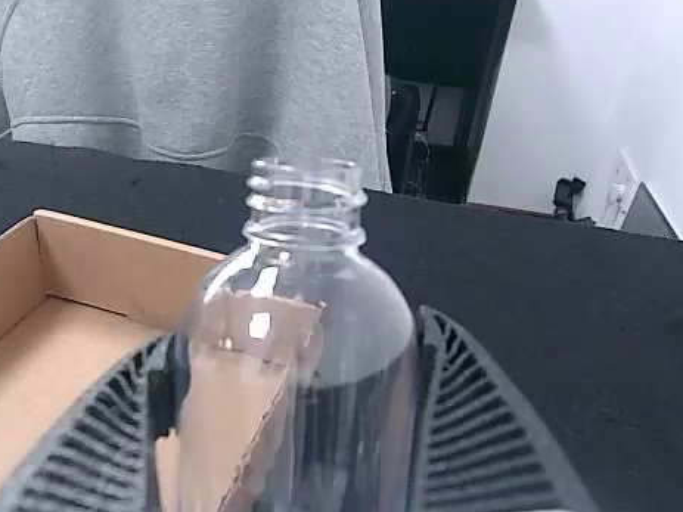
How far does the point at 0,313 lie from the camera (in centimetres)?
31.7

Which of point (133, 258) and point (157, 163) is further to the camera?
point (157, 163)

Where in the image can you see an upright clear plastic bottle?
[298, 300]

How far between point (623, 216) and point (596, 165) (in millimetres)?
123

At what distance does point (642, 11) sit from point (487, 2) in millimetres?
226

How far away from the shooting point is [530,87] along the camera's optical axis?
42.95 inches

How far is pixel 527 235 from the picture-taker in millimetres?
445

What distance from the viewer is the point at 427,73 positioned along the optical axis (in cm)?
108.8

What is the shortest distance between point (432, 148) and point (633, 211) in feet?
1.113

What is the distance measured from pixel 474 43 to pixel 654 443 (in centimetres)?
83.0

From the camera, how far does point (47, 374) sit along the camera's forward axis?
304 millimetres

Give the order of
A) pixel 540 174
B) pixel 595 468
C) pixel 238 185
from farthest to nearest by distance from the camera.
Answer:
1. pixel 540 174
2. pixel 238 185
3. pixel 595 468

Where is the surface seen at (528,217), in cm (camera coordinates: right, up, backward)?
(12.7, 2.6, -46.2)

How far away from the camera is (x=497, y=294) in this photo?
1.280ft

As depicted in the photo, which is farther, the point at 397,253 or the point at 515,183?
the point at 515,183

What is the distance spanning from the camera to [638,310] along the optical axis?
389mm

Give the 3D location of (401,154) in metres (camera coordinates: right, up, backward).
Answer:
(0.107, 0.180, -1.185)

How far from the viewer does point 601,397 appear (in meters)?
0.330
